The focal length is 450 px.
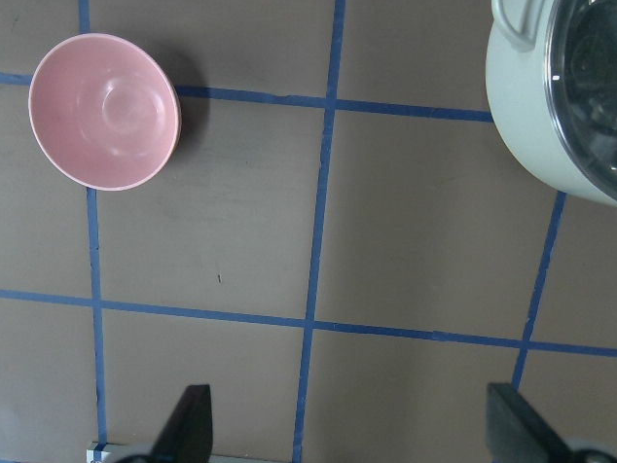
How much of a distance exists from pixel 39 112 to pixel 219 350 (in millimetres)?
304

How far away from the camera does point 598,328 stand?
0.49 metres

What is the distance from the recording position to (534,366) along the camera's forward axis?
0.50 meters

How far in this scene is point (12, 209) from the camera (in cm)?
48.7

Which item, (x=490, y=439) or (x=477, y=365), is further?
(x=477, y=365)

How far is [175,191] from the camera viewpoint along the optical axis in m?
0.47

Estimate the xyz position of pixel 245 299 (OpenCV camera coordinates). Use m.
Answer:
(-0.070, 0.075, 0.500)

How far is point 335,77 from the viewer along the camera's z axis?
0.43m

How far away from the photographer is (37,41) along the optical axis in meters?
0.44

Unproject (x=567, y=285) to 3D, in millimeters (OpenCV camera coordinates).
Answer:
(275, 57, 475)

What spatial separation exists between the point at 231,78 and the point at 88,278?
272 mm

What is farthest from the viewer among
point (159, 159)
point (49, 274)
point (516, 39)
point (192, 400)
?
point (49, 274)

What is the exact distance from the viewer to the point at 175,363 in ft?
1.73

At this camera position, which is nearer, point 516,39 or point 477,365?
point 516,39

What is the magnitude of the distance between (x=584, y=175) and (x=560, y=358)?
0.27 m

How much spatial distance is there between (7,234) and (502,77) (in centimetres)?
52.1

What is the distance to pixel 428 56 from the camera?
1.385 ft

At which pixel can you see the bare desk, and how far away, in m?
(406,213), 0.464 m
